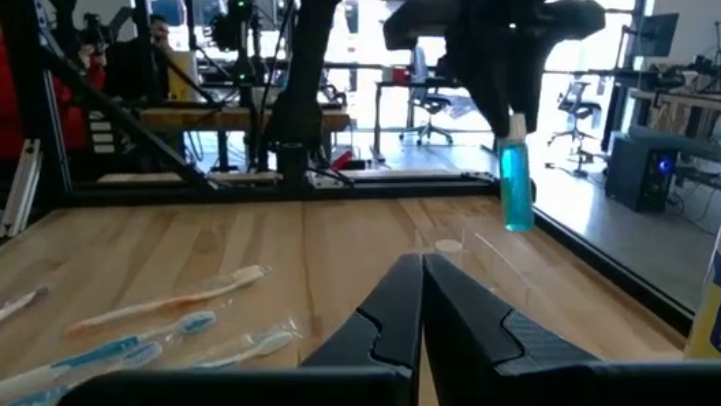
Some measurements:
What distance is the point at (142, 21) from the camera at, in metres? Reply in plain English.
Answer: It's about 1.73 meters away.
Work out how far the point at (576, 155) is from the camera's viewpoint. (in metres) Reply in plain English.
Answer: The depth is 4.10 meters.
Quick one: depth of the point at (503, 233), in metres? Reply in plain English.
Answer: 0.63 meters or so.
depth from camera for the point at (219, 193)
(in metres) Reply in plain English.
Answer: Estimated at 0.73 meters.
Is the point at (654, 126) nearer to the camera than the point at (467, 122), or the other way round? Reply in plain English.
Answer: The point at (654, 126) is closer.
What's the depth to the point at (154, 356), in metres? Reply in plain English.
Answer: The depth is 0.37 meters.
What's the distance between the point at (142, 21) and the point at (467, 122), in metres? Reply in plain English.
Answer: approx 3.43 meters
